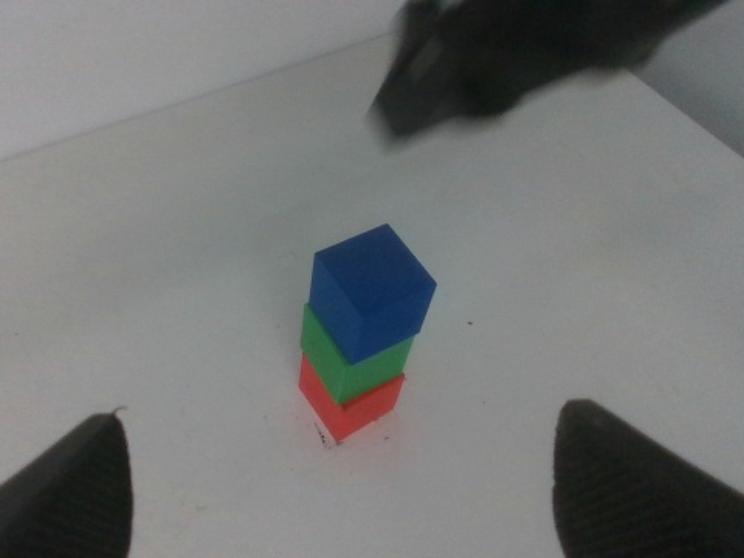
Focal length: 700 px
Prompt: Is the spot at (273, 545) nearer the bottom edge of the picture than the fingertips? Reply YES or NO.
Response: YES

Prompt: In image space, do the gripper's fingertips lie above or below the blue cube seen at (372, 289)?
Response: below

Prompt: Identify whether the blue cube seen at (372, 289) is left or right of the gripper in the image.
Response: right

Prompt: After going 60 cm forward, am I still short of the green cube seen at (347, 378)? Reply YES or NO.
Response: NO

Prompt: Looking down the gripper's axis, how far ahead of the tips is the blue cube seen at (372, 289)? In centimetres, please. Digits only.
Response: 24.9

